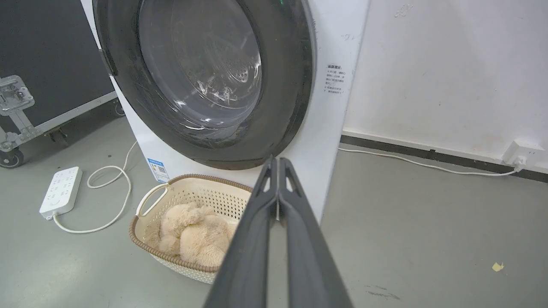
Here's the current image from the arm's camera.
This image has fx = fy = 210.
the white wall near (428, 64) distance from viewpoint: 70.8cm.
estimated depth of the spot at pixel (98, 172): 87.3cm.
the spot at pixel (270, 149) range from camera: 42.5cm.
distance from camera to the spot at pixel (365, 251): 59.4cm.
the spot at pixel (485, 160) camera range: 79.7cm.
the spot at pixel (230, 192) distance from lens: 61.5cm.
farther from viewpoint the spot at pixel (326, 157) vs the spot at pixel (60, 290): The spot at pixel (60, 290).
